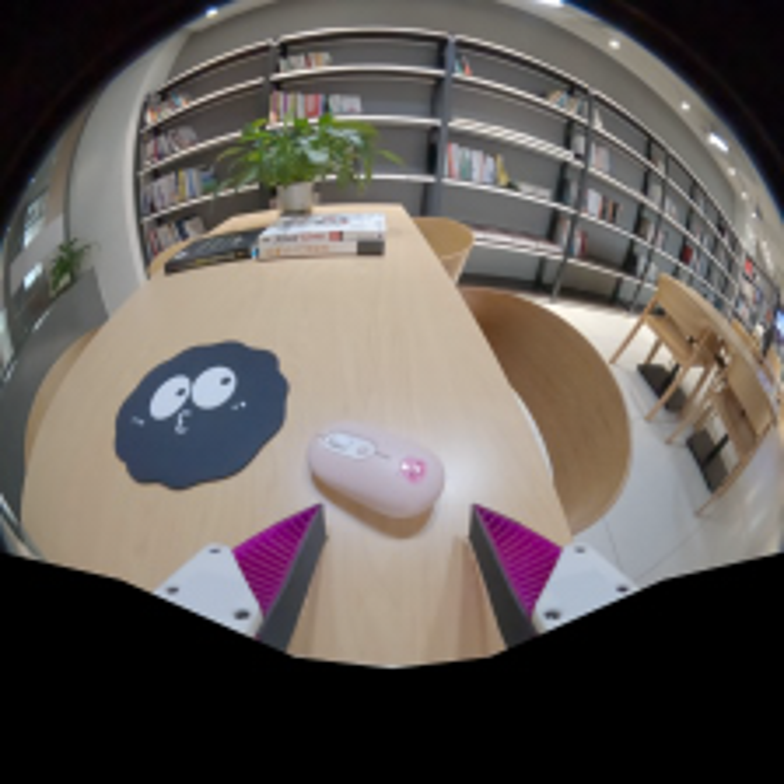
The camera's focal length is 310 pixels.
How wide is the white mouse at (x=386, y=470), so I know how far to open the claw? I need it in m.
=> 0.051 m
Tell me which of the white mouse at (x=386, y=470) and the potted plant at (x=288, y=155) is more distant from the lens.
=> The potted plant
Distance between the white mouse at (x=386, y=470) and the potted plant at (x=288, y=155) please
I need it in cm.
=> 72.5 cm
